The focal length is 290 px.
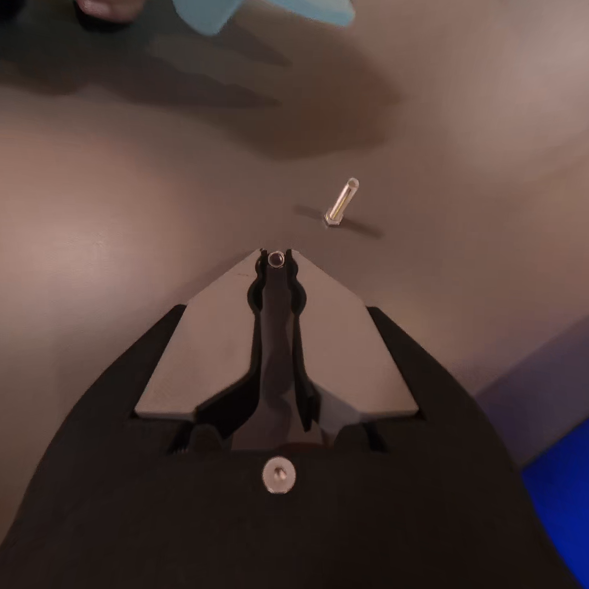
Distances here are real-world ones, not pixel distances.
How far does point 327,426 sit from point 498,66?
9.77 inches

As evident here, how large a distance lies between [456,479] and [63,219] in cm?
19.6

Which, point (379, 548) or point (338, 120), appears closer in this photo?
point (379, 548)

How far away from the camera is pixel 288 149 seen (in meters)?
0.166

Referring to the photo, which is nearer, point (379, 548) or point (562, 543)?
point (379, 548)

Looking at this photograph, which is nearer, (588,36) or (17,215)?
(17,215)

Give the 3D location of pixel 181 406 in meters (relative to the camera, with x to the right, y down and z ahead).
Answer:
(-0.026, 0.025, 0.065)

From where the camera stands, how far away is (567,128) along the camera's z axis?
7.44 inches

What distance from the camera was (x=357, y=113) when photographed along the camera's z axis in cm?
17.3

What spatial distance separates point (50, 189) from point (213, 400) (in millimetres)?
165

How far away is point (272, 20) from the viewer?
172mm

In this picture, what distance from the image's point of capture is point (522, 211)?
0.180m

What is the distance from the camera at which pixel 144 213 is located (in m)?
0.152

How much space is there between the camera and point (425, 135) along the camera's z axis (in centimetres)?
17.7

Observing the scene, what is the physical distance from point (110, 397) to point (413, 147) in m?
0.196

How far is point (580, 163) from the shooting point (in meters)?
0.188

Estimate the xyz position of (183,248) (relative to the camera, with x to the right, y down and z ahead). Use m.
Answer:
(-0.063, -0.026, 0.153)

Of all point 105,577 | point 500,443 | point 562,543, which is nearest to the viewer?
point 105,577

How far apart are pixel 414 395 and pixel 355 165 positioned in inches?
5.59

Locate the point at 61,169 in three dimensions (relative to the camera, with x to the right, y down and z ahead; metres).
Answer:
(-0.132, -0.071, 0.148)

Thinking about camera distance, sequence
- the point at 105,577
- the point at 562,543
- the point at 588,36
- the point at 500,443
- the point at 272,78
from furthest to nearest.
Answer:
the point at 588,36
the point at 272,78
the point at 562,543
the point at 500,443
the point at 105,577

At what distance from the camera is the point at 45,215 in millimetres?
145
